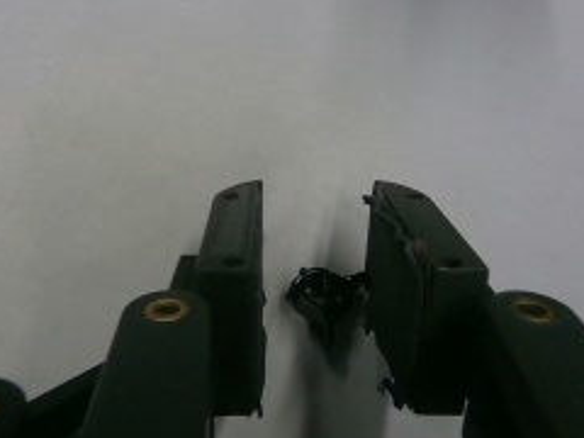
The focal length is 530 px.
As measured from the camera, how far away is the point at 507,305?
7.1cm

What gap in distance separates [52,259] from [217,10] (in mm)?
83

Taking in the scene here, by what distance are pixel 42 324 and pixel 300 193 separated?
62 mm

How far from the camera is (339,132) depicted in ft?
0.432

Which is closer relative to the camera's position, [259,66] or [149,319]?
[149,319]

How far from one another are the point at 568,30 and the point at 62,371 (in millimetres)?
157

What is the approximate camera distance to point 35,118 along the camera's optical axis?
128mm

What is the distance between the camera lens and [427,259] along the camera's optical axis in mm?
73

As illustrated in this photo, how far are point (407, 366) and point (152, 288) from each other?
5.7cm

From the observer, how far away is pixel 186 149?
0.416 feet

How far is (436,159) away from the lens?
0.130 meters

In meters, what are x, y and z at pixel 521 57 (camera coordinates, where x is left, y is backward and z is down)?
(-0.063, -0.146, -0.044)

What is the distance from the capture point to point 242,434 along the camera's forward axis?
3.89 inches

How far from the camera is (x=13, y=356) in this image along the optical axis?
10.2 centimetres

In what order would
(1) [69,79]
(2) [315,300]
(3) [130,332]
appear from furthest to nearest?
(1) [69,79] → (2) [315,300] → (3) [130,332]

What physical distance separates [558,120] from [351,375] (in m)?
0.086

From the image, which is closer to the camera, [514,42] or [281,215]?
[281,215]

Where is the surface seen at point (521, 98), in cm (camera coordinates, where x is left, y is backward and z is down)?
(-6.0, -14.0, -3.1)

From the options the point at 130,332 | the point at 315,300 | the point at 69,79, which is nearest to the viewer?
the point at 130,332

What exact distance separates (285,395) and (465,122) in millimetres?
81

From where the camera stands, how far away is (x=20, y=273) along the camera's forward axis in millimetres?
110

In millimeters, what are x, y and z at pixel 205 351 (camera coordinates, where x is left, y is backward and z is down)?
(10, -62, 15)

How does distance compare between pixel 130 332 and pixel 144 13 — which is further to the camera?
pixel 144 13
